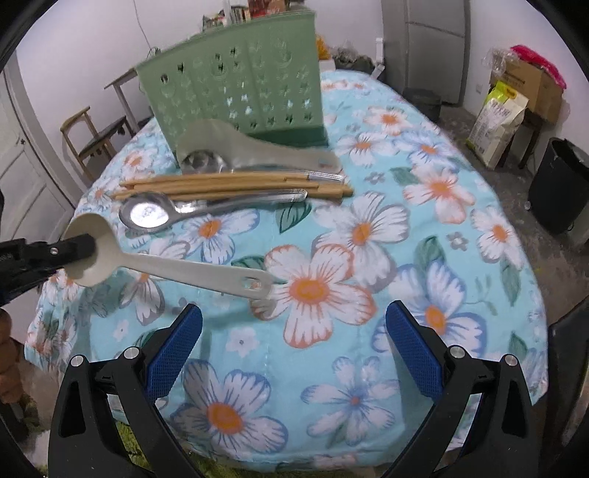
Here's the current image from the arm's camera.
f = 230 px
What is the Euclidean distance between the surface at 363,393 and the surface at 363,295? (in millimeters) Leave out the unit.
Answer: 55
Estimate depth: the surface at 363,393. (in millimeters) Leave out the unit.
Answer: 89
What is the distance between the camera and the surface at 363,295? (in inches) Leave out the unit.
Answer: 4.8
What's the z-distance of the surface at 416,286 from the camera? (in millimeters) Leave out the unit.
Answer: 120
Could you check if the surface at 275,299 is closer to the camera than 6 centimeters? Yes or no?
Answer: No.
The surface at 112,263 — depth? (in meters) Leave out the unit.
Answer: 0.123
